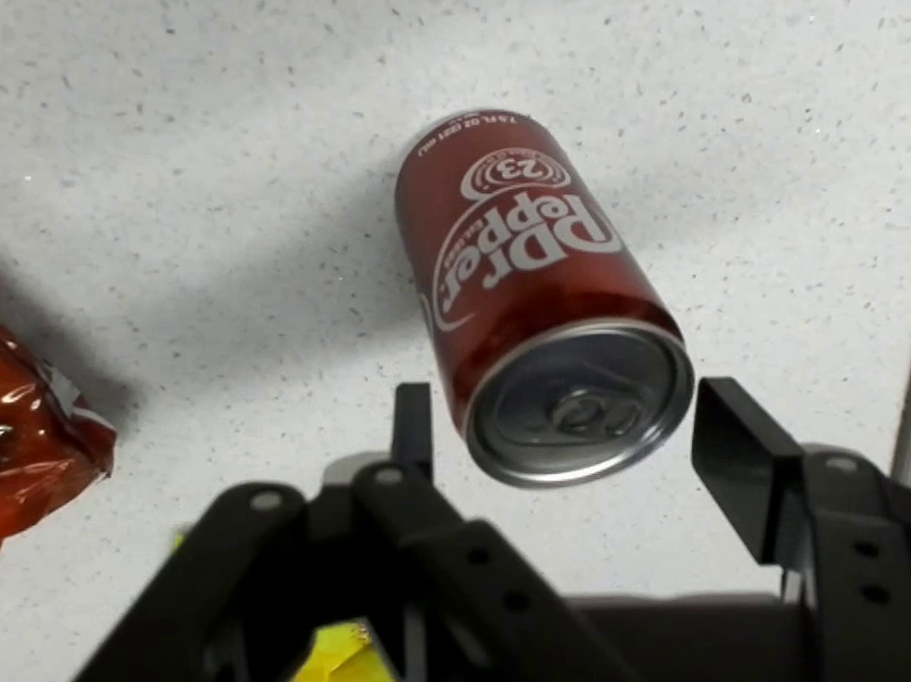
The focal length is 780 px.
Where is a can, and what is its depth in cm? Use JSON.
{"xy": [556, 337], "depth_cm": 16.7}
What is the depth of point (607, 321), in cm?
16.7
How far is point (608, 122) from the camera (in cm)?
24.7
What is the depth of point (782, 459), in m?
0.130
